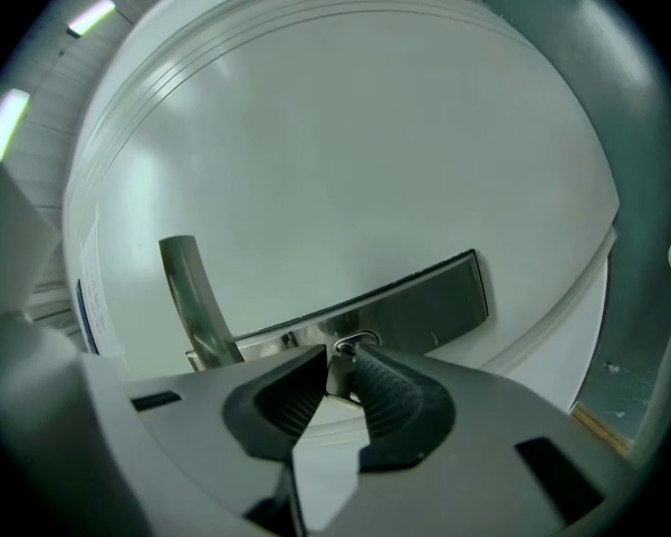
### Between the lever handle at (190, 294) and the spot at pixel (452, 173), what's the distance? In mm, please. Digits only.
251

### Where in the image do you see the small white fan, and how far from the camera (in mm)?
No small white fan in this image.

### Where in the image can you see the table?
Table not found.

